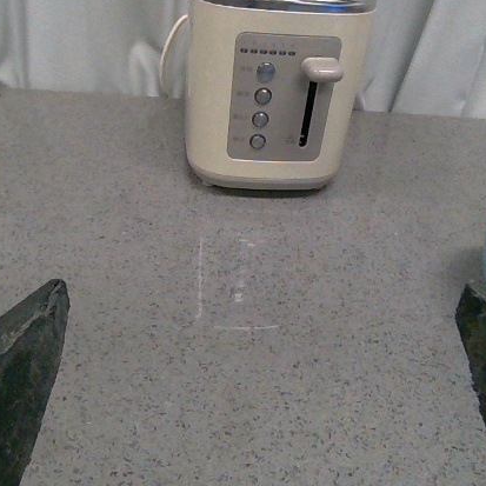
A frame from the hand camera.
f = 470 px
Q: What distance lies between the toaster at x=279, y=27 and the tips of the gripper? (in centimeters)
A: around 32.1 cm
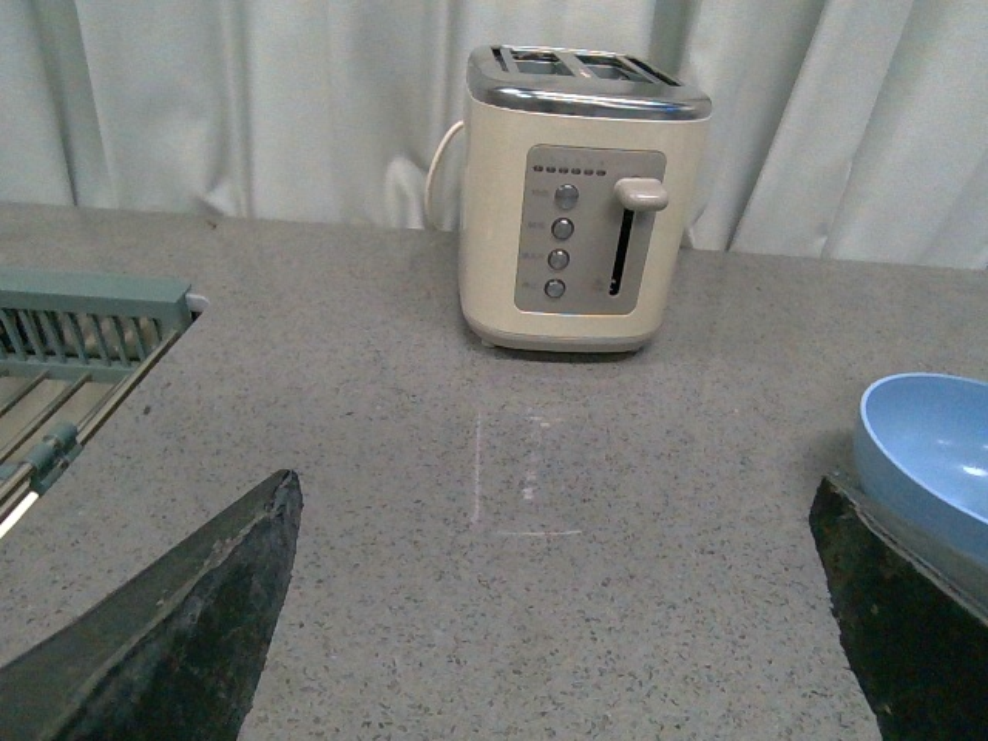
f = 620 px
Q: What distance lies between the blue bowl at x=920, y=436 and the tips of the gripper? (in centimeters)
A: around 37.8 cm
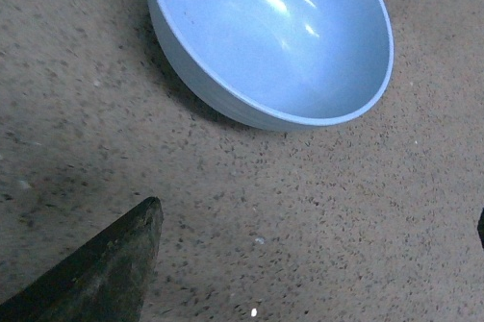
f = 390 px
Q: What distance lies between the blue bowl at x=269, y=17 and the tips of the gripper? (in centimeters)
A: around 18.2 cm
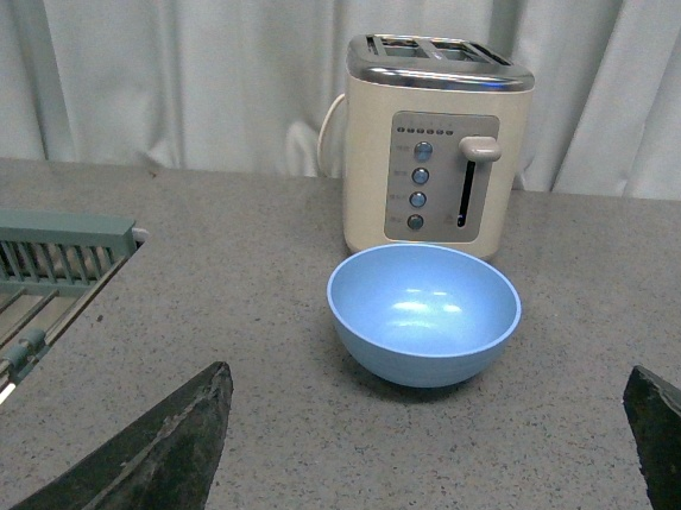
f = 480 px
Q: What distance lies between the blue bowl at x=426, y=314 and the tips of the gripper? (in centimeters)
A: around 30.3 cm
